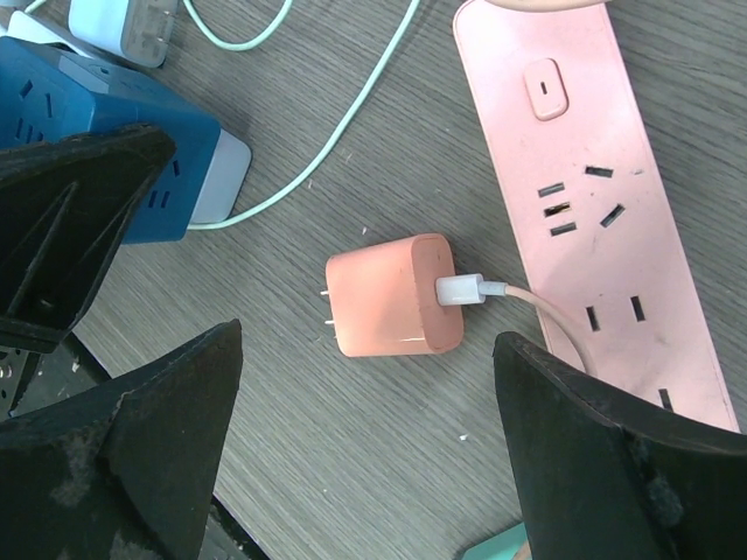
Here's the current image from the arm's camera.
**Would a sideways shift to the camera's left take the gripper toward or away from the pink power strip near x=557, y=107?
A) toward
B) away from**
B) away from

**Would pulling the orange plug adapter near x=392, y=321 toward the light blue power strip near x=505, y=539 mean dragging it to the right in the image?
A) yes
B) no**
A) yes

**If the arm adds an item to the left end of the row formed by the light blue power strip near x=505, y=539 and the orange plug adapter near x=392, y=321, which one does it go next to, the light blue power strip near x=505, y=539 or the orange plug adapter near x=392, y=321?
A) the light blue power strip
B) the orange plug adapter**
B) the orange plug adapter

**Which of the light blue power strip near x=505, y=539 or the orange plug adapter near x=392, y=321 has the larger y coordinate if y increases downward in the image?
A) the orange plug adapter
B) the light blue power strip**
B) the light blue power strip

